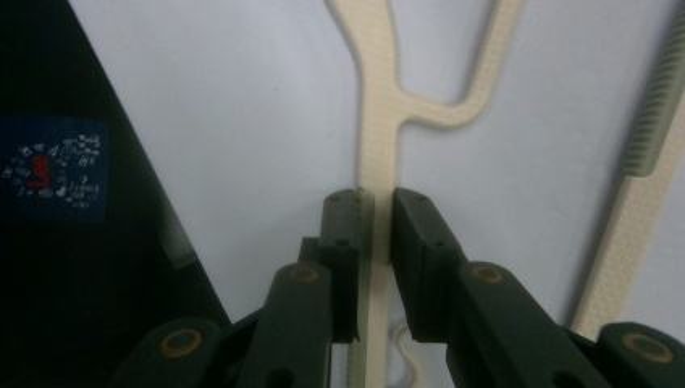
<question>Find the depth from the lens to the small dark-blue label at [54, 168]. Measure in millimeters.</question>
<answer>Looks like 146 mm.</answer>
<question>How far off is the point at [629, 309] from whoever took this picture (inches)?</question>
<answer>That's 3.7 in.</answer>
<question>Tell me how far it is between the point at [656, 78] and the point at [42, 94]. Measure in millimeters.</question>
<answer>Around 195 mm.</answer>
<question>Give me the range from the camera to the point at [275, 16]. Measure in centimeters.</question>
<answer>8.6 cm or so.</answer>
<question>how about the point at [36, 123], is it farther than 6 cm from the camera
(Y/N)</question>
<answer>Y</answer>
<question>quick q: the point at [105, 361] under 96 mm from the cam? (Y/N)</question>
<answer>N</answer>
